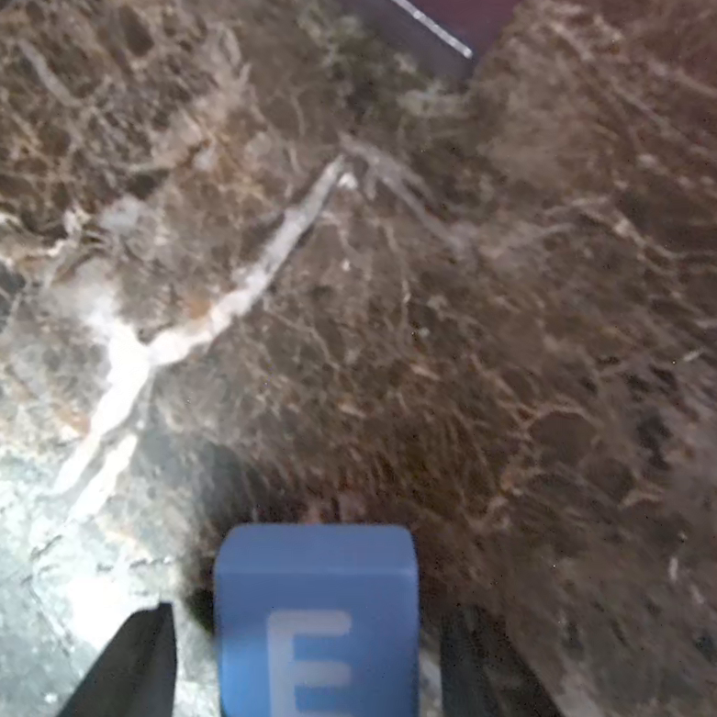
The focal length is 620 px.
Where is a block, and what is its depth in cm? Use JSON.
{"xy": [316, 588], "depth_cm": 8.7}
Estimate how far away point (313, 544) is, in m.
0.093
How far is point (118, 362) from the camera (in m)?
0.105
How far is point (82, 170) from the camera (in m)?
0.103
